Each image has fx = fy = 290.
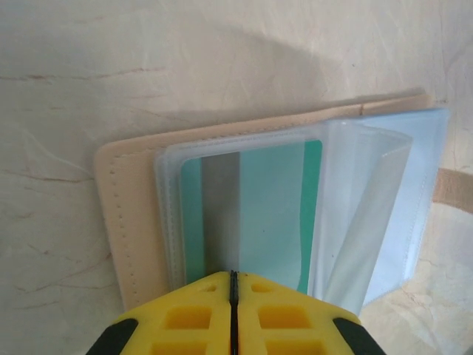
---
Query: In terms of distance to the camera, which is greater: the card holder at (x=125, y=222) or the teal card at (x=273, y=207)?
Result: the teal card
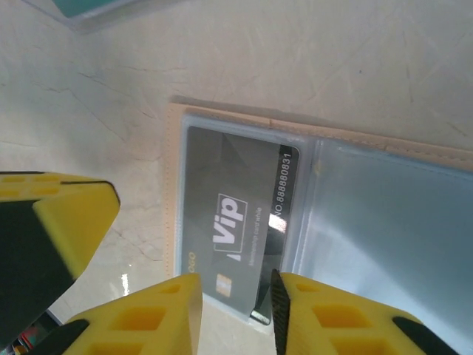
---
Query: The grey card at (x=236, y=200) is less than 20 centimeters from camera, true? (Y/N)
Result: Y
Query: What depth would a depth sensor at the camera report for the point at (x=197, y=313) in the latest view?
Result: ~8.6 centimeters
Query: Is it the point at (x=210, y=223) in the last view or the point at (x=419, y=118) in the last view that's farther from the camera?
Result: the point at (x=210, y=223) in the last view
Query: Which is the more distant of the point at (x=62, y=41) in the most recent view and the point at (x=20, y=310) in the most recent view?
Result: the point at (x=62, y=41) in the most recent view
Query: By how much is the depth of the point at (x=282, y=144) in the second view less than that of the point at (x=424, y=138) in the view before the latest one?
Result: 2.2 centimeters
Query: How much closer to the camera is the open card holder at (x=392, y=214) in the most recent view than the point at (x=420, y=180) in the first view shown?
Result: 4.7 centimeters
